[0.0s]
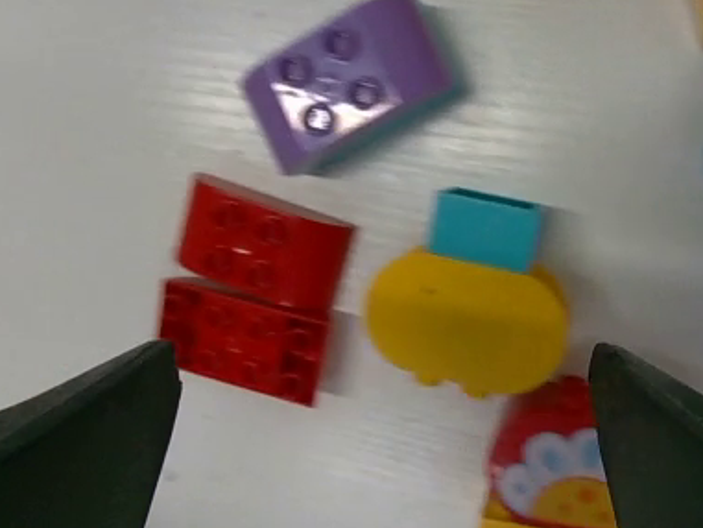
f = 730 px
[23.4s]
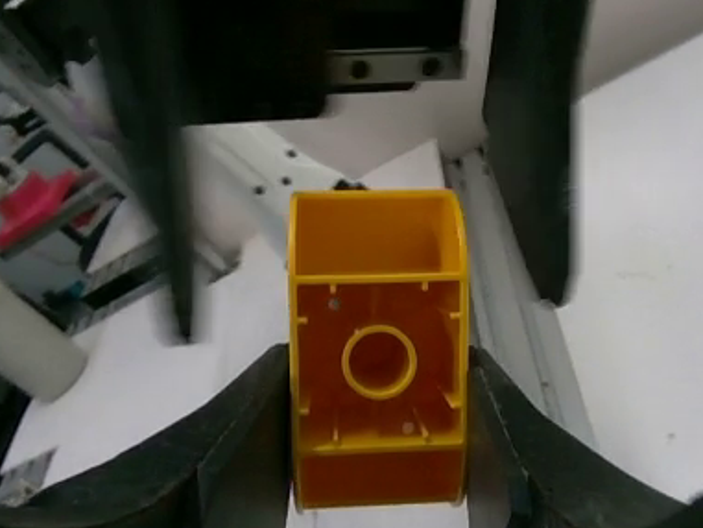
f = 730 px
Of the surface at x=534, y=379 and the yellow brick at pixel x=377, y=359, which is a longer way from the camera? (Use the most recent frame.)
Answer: surface at x=534, y=379
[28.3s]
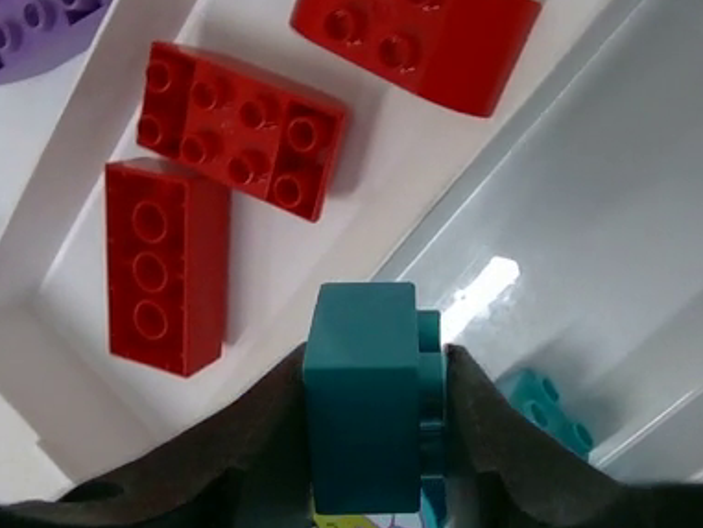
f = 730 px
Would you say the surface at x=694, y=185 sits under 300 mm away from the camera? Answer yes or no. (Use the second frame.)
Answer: no
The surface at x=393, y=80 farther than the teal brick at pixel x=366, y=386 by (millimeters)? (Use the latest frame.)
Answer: 61
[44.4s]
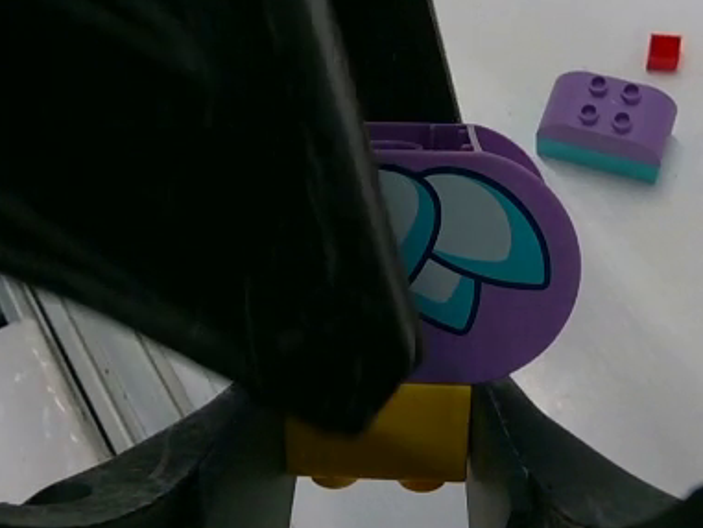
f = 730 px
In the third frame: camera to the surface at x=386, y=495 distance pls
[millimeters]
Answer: 128
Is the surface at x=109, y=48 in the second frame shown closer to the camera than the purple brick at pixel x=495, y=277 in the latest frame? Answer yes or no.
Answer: no
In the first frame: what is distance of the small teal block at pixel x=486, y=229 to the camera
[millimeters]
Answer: 213
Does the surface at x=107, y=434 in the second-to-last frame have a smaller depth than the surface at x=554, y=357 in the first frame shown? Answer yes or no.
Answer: no
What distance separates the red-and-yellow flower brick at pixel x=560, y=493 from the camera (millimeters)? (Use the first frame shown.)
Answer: 218
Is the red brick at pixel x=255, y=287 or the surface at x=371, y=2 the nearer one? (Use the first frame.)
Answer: surface at x=371, y=2
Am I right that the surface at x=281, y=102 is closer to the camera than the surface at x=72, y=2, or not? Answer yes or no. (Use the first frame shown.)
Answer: yes
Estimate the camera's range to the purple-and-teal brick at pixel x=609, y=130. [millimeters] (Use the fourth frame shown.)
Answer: 335
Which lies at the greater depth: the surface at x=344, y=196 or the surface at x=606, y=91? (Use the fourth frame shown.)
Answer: surface at x=606, y=91
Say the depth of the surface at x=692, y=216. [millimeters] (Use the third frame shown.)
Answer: 177
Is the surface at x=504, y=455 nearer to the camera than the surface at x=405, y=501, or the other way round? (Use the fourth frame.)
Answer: surface at x=504, y=455
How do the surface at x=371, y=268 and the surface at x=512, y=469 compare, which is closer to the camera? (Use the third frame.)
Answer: surface at x=512, y=469
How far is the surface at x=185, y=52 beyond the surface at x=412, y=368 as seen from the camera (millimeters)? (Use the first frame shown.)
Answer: 40
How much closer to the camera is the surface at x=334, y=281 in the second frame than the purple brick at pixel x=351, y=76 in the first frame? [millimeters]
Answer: 81
